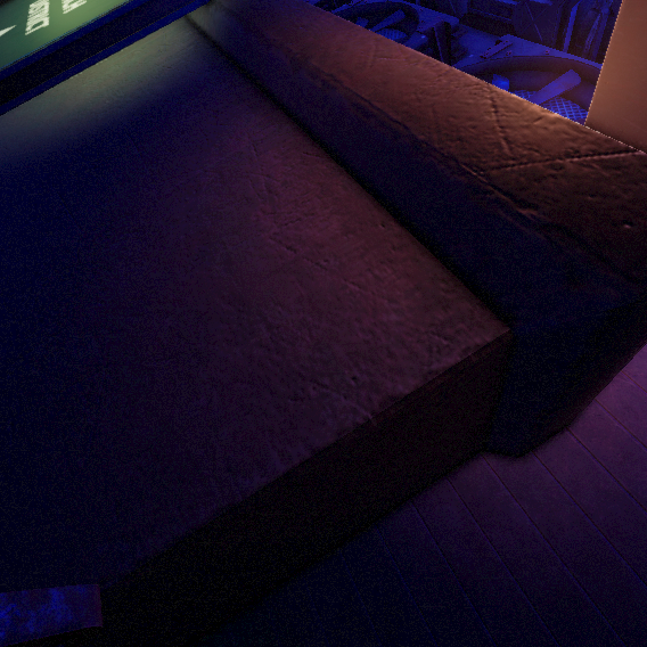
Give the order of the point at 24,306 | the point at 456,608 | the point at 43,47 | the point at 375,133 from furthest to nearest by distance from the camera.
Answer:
the point at 43,47, the point at 456,608, the point at 24,306, the point at 375,133

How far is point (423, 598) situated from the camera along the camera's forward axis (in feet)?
12.7

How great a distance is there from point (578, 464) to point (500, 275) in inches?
132

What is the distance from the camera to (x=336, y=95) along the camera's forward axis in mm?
3032

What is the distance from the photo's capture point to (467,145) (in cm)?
221

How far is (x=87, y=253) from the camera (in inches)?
139

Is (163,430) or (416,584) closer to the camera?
(163,430)

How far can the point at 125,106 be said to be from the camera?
5.19m

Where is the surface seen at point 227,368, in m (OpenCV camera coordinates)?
(-0.62, 0.29, 2.38)

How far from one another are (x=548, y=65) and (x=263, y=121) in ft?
19.8

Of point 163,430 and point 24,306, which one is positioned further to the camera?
point 24,306

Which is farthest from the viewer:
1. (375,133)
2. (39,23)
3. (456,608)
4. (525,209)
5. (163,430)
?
(39,23)

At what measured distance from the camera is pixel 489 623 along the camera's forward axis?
3628 mm

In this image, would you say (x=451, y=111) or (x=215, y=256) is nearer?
(x=451, y=111)

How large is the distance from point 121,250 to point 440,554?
178 inches

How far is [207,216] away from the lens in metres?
3.27

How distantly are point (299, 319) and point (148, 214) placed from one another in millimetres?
2189

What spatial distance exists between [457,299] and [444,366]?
438mm

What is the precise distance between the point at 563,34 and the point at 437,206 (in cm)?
832

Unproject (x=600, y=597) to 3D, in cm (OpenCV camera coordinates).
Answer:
(266, 262, 347)

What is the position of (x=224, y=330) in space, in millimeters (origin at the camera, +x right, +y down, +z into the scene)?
(-676, 47, 2542)

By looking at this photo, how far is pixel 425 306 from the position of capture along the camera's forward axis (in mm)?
2167

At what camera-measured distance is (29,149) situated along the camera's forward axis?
538cm
